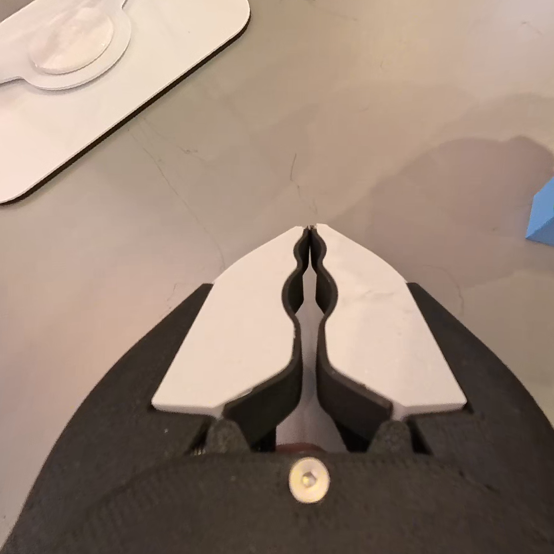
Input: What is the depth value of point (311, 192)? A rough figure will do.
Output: 7 inches
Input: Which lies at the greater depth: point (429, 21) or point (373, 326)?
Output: point (429, 21)
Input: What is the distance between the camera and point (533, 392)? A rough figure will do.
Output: 5 inches
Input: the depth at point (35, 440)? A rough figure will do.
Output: 7 inches
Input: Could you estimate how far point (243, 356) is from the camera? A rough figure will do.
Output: 3 inches
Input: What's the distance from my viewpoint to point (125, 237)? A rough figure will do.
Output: 8 inches
